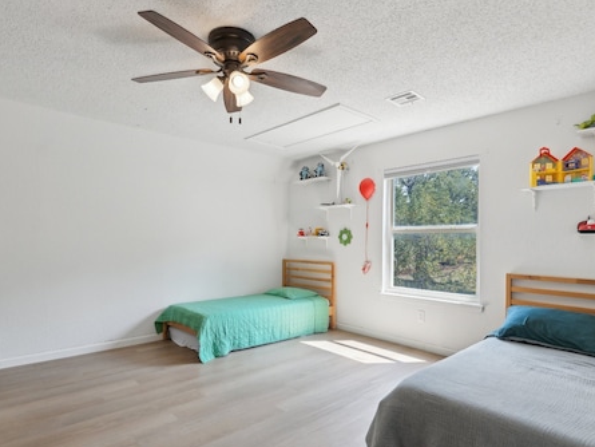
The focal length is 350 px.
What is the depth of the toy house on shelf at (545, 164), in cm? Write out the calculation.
Edges: (545, 146), (545, 185)
Physical size ≈ 33.2 cm
Apparent size = 185 - 146 = 39 px
Distance from the camera = focal length * physical size / apparent size = 350 * 33.2 / 39 = 297.9 cm
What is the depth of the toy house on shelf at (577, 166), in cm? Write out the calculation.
Edges: (577, 147), (577, 181)
Physical size ≈ 27.9 cm
Apparent size = 181 - 147 = 34 px
Distance from the camera = focal length * physical size / apparent size = 350 * 27.9 / 34 = 287.2 cm
